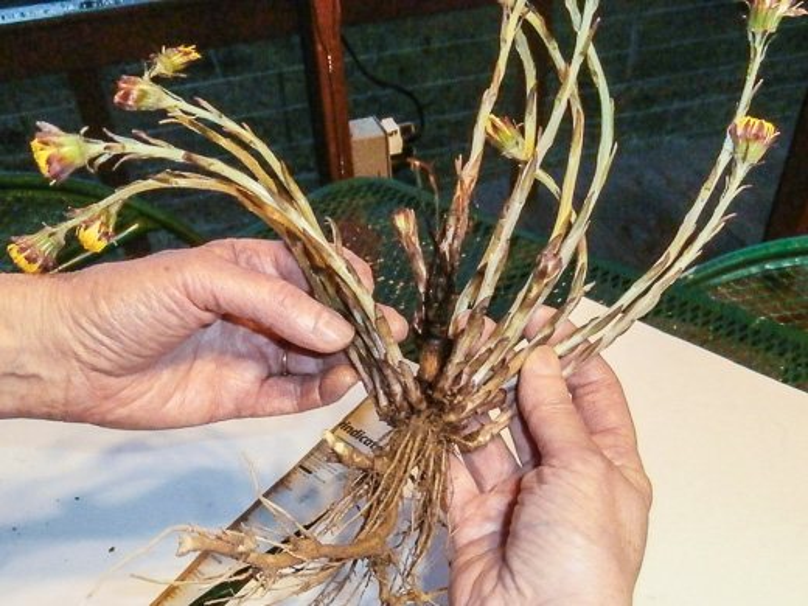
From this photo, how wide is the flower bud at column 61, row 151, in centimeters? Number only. 2.0
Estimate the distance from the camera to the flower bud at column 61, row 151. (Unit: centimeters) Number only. 46.7
